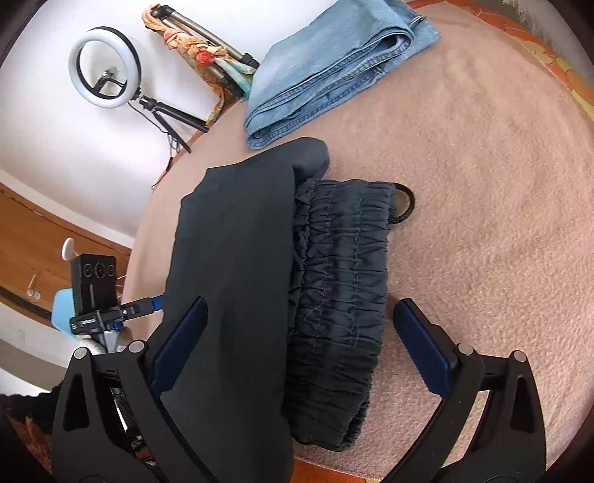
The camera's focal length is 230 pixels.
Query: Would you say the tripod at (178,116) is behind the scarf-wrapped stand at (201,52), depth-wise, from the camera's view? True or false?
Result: true
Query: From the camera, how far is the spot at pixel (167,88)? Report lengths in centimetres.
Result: It's roughly 44.3 cm from the lens.
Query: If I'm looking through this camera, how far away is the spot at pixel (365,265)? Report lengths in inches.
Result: Roughly 4.1 in.
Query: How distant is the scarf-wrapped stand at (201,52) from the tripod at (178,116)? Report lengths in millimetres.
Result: roughly 202 mm
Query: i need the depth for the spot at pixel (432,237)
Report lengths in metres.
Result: Around 0.109 m.
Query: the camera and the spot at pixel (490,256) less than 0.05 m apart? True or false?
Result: false
